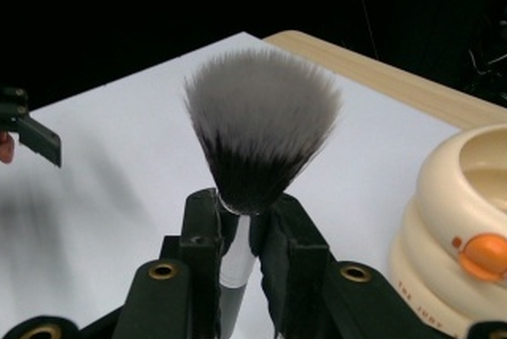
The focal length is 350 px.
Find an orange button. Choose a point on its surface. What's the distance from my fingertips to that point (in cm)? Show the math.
Where the fingertips would meet: pixel (231, 211), depth ≈ 11.2 cm
Orange button: pixel (487, 255), depth ≈ 14.2 cm
Ahead = object depth - fingertip depth = 14.2 - 11.2 = 3.0 cm
Right of the fingertips ≈ 10.8 cm
Down from the fingertips ≈ 2.0 cm
Distance = √(ahead² + right² + down²) = √(3.0² + 10.8² + 2.0²) = 11.4 cm
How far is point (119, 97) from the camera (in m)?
0.473
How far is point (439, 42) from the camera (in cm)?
113.1
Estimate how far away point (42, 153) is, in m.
0.260
